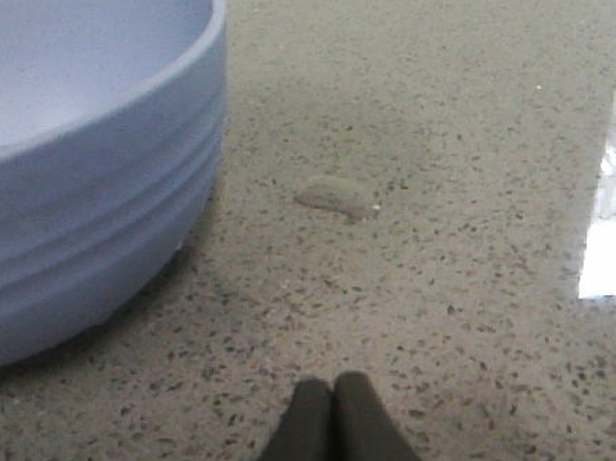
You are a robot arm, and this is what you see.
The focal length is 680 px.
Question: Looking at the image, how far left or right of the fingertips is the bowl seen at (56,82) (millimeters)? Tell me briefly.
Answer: For the bowl: 87 mm left.

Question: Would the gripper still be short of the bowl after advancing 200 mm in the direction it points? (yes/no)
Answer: no

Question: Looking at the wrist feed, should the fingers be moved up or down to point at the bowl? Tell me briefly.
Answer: In the picture, up.

